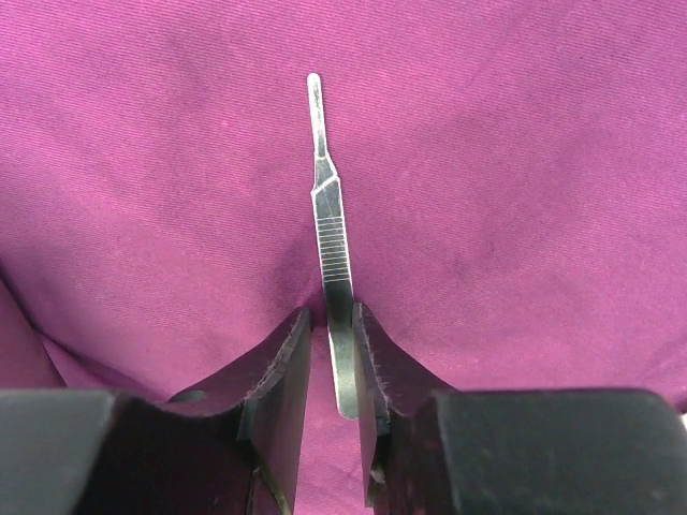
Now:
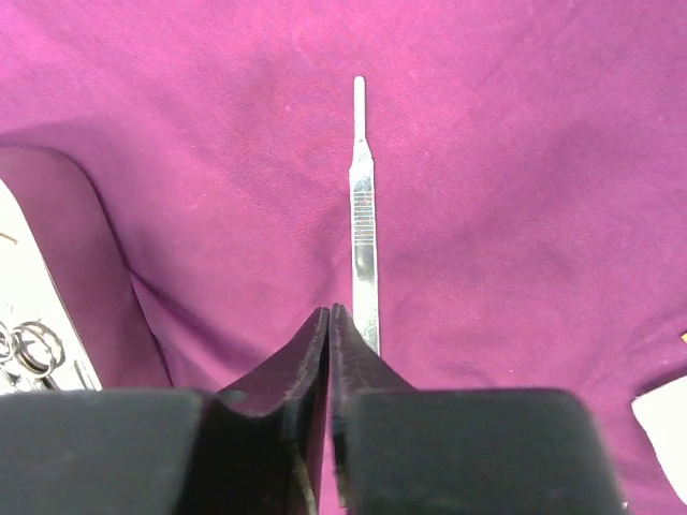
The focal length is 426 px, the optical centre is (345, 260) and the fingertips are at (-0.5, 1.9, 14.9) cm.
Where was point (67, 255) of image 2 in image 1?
out of view
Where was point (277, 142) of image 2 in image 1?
[215, 167]
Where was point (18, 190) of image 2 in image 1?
out of view
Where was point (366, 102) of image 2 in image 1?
[325, 110]
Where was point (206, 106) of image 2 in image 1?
[115, 127]
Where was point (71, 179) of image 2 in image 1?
out of view
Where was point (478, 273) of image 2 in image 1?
[475, 312]
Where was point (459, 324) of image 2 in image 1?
[455, 369]
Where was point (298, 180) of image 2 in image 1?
[247, 214]
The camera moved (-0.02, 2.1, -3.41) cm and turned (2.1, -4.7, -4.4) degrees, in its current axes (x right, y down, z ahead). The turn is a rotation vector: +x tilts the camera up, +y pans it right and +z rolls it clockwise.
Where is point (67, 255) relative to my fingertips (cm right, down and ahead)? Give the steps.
In image 1: out of view, so can't triangulate
Estimated depth ≈ 15.6 cm
Right of the camera = (x − centre x) × depth / focal length = (67 − 345) × 15.6 / 426 = -10.2 cm
Down from the camera = (y − centre y) × depth / focal length = (255 − 260) × 15.6 / 426 = -0.2 cm
Offset = (right, down, depth) − fingertips = (-10.2, -0.2, 15.6) − (-0.5, 1.9, 14.9) = (-9.7, -2.1, 0.7) cm
Would the fingertips close on that exact spot? no
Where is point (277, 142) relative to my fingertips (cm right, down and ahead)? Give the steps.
In image 1: (215, 167)
Lens distortion: small
Without the rotation = (215, 167) rotated by (-2.1, 4.7, 4.4) degrees = (260, 177)
Disparity in y = 177 − 142 = 35 px
Pixels from centre = 177 − 260 = -83 px
Depth = (focal length × move down − pixels from centre × move ahead) / disparity = (426 × 2.1 − (-83) × (-3.41)) / 35 = (894.6 − 283.03) / 35 = 611.57 / 35 = 17.5 cm
Right of the camera = (x − centre x) × depth / focal length = (277 − 345) × 17.5 / 426 = -2.8 cm
Down from the camera = (y − centre y) × depth / focal length = (142 − 260) × 17.5 / 426 = -4.8 cm
Offset = (right, down, depth) − fingertips = (-2.8, -4.8, 17.5) − (-0.5, 1.9, 14.9) = (-2.3, -6.7, 2.6) cm
Would the fingertips close on that exact spot? no
